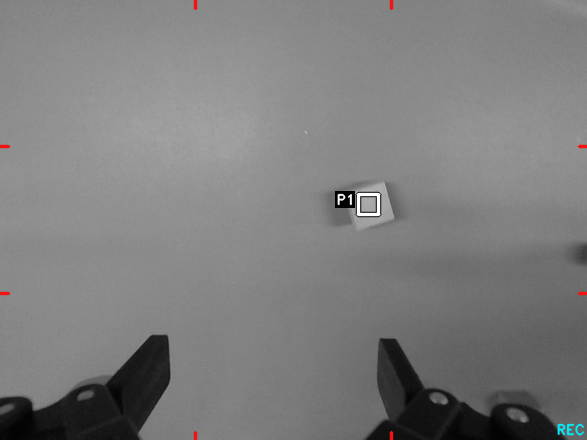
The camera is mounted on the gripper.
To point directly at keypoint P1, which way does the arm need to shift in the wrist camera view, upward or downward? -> up
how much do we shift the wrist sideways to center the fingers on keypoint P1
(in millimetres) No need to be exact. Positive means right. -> 118
